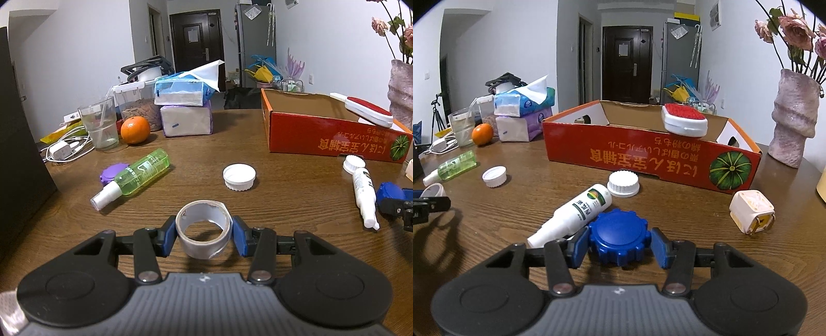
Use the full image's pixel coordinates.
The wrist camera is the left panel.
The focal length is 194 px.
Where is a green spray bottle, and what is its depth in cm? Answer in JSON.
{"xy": [134, 177], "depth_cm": 24.1}
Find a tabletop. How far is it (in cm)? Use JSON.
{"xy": [284, 186], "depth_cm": 23.6}
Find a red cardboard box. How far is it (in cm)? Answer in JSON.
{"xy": [333, 140], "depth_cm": 26.7}
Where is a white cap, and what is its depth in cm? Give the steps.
Pixel: (239, 177)
Edge pixels: (223, 177), (255, 177)
Size in pixels = 255 − 223 = 32 px
Real size ≈ 4.0 cm
Depth = focal length × real size ÷ size in pixels = 194 × 4.0 ÷ 32 = 24.2 cm
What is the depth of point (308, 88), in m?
1.60
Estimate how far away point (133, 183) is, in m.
0.24
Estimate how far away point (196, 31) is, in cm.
359.7
